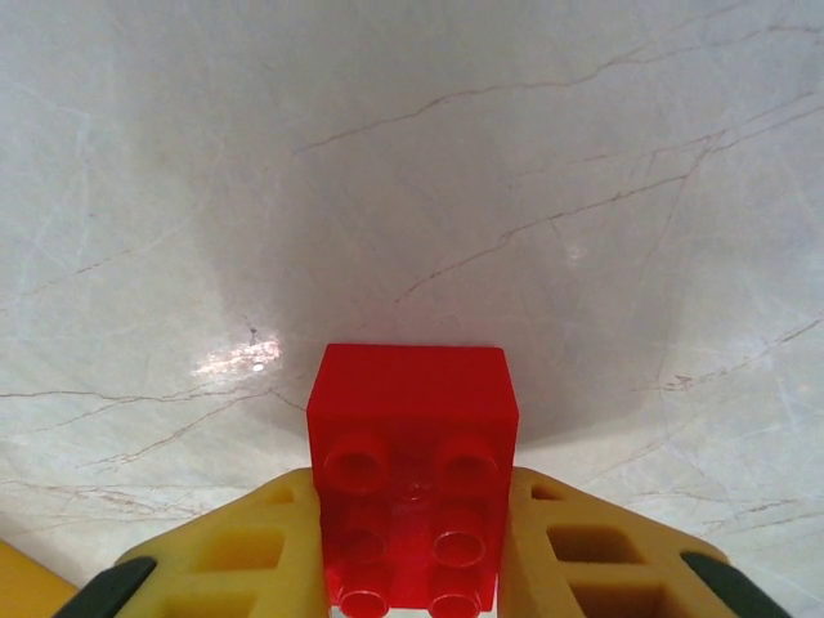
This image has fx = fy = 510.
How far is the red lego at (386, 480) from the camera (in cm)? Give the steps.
Real size ≈ 3.1 cm
Edge pixels: (314, 480), (509, 480)
Size in the image = 509 - 314 = 195 px
Depth = focal length × real size / size in the image = 510 × 3.1 / 195 = 8.1 cm
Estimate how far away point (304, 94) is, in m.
0.073
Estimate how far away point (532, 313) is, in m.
0.089
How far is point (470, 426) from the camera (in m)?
0.074
